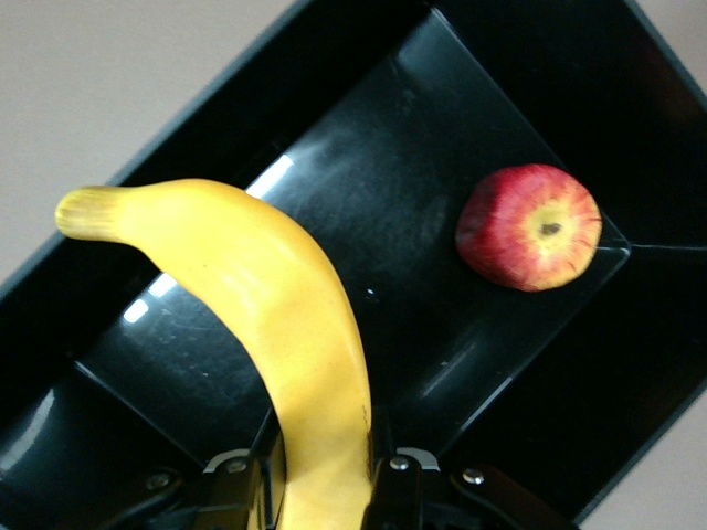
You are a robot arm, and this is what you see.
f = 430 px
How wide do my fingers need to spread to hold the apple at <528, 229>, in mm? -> Approximately 73 mm.
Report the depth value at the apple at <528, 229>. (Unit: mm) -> Approximately 219 mm.
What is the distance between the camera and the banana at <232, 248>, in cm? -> Approximately 13.0 cm.
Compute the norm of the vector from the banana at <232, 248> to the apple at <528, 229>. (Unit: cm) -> Approximately 15.5 cm.
